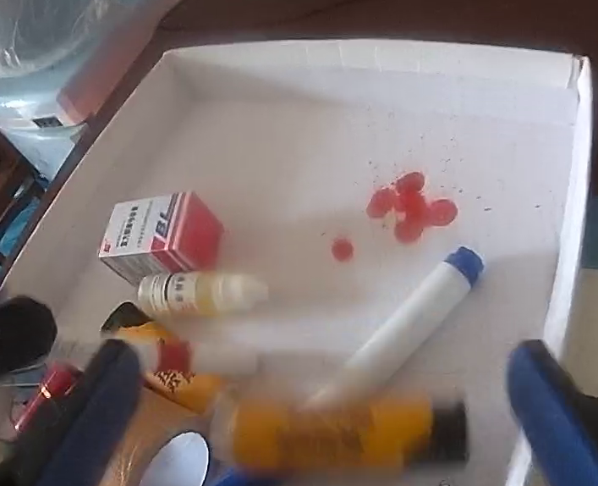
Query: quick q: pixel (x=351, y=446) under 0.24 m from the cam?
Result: Yes
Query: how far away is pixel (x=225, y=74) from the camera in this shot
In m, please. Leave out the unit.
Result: 0.302
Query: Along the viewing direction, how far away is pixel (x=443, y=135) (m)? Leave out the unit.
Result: 0.243
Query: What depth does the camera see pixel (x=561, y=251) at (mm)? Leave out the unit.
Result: 184
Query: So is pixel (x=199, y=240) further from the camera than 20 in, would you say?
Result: No
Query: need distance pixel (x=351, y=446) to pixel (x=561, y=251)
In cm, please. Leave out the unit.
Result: 10.8
